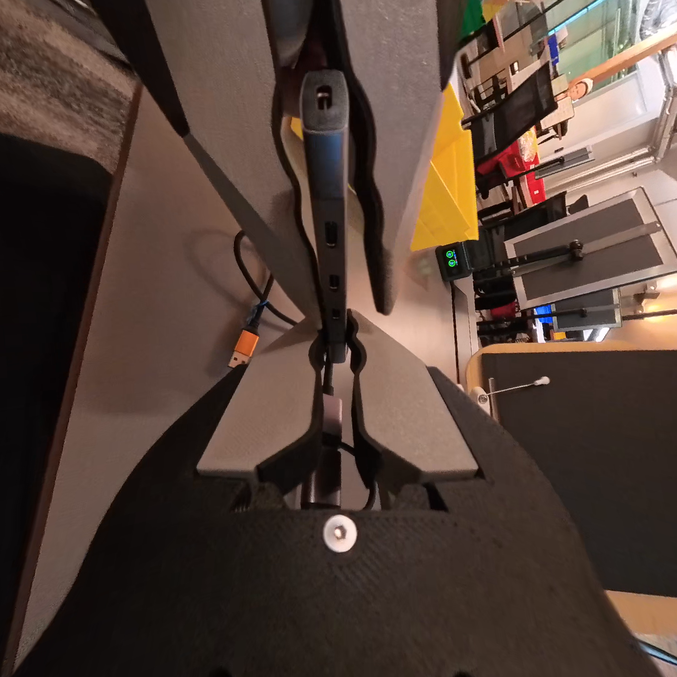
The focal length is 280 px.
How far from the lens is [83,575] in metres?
0.048

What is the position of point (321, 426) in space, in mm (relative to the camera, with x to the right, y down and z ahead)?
(-5, 24, 78)

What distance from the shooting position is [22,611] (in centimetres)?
12.5

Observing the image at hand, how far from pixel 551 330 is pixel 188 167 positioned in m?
3.198

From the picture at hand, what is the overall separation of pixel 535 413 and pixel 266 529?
437 millimetres

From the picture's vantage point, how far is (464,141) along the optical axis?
0.472m

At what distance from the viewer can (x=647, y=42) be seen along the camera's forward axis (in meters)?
4.007

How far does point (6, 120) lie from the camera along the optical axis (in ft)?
2.209

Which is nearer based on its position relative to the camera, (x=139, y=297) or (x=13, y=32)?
(x=139, y=297)

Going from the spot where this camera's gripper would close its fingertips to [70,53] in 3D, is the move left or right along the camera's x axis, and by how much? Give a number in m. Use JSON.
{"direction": "left", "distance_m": 0.738}

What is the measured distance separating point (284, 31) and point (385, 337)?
0.327ft

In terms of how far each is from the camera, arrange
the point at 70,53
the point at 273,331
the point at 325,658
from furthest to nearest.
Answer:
the point at 70,53 > the point at 273,331 > the point at 325,658

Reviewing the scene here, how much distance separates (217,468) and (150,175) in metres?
0.206

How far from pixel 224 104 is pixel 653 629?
613 millimetres

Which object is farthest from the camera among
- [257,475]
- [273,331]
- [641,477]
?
[641,477]

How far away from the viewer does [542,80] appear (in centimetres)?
191.8

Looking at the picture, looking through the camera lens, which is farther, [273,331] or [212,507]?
[273,331]

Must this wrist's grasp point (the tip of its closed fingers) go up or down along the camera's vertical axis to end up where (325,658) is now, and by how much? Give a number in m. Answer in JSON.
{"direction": "down", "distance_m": 0.057}

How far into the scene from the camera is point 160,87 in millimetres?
66

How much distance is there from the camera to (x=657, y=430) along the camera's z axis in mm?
362

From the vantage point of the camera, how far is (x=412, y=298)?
46.9 centimetres

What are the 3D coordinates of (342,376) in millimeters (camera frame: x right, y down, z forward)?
(4, 41, 309)

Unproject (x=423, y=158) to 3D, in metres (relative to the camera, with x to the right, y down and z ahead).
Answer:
(0.024, -0.051, 0.081)

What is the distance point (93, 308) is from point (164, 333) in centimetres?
3.7

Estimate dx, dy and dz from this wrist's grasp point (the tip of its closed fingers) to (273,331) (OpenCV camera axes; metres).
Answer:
(-0.056, 0.009, 0.094)

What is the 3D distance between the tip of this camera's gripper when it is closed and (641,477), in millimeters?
469

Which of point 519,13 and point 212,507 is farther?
point 519,13
